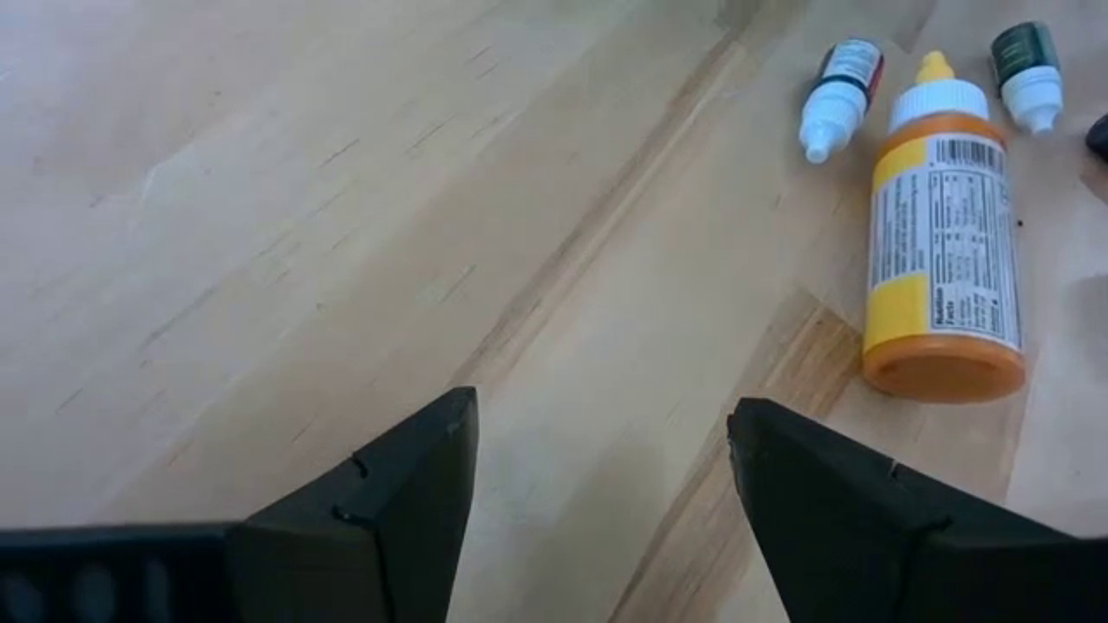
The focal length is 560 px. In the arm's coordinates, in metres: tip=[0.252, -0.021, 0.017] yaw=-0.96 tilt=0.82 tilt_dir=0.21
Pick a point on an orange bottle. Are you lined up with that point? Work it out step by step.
Orange bottle: pixel (944, 343)
Going straight down, the gripper lands at: (574, 431)
Gap right in the image ~ 0.085 m
Gap up in the image ~ 0.021 m
Image right, in the arm's axes = (cos(yaw), sin(yaw)) = (cos(-0.96), sin(-0.96)) = (0.574, -0.819)
Image up, in the arm's axes = (-sin(yaw), cos(yaw)) = (0.819, 0.574)
Move = gap right * image right + gap up * image up = 0.085 * (0.574, -0.819) + 0.021 * (0.819, 0.574) = (0.066, -0.058) m
Goal = tip + move = (0.252, -0.021) + (0.066, -0.058) = (0.318, -0.079) m
Distance to move = sqrt(0.066**2 + (-0.058)**2) = 0.088 m
Lined up (within 0.02 m)? 0.088 >= 0.02, so no
